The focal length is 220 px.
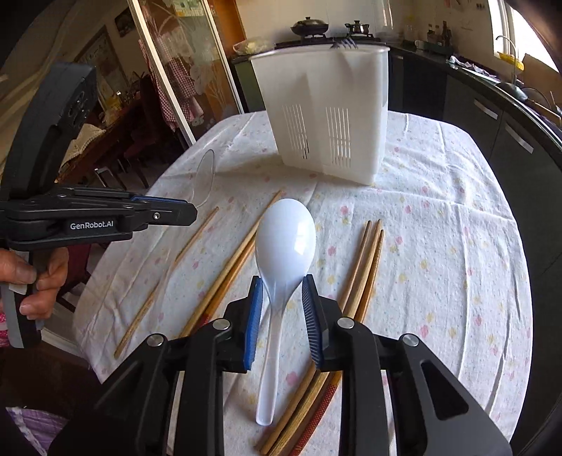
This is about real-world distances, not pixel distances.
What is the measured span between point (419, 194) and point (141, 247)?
1.201 ft

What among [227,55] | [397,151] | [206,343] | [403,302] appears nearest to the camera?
[206,343]

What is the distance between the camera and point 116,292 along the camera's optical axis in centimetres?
21.9

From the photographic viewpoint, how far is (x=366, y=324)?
0.485 ft

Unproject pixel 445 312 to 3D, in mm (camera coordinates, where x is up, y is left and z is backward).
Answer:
(-68, -139, -131)

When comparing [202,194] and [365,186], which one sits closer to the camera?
[365,186]

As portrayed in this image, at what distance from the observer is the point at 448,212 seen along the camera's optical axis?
0.611 ft

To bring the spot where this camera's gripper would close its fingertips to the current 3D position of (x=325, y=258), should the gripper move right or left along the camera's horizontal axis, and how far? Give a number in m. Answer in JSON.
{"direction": "right", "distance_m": 0.041}

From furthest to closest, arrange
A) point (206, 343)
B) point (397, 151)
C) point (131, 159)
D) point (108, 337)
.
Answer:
point (131, 159) > point (397, 151) > point (108, 337) > point (206, 343)

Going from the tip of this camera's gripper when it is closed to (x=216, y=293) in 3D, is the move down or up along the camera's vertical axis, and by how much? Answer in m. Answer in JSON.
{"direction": "down", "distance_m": 0.021}

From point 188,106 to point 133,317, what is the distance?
50.51 inches

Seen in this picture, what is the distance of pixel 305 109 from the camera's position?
20.1 centimetres

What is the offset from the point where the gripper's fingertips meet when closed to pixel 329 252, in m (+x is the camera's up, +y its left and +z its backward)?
(0.017, -0.045, -0.066)

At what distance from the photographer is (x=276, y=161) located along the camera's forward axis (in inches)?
11.99

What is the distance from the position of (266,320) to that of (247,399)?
0.069m

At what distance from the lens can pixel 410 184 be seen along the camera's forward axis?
224 mm

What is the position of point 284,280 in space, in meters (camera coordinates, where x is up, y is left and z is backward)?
(-0.027, -0.003, -0.117)

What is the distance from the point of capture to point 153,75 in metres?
0.928

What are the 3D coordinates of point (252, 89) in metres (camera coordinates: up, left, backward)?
(1.205, 0.225, -1.536)

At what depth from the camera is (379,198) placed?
222 mm

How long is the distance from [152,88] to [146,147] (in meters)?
0.534

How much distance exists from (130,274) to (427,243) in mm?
350

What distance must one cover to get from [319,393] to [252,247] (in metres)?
0.149

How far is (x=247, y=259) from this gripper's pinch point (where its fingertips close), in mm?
88

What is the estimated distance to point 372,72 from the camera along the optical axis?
0.426 feet

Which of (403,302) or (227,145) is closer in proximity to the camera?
(403,302)
